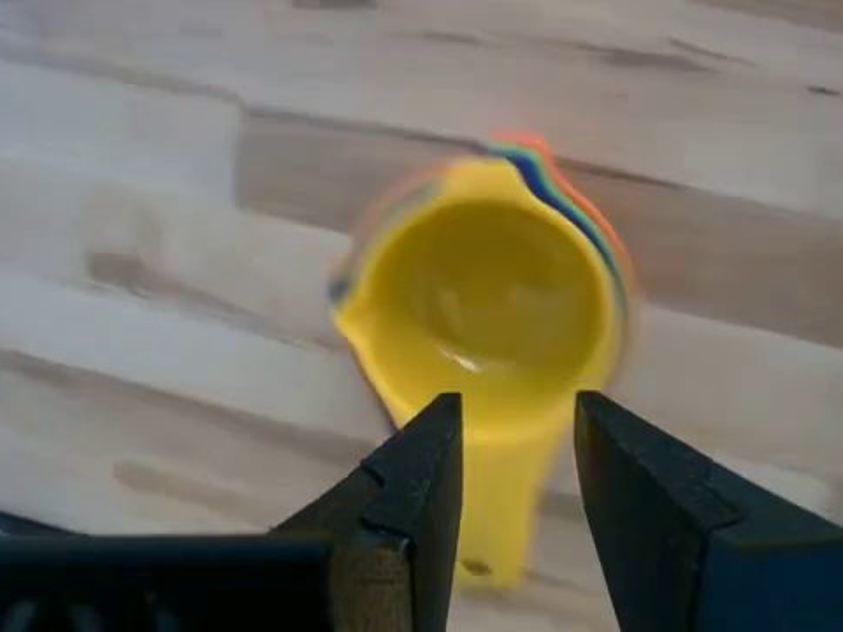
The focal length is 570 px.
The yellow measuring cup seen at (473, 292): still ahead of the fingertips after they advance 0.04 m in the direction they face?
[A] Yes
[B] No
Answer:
[A]
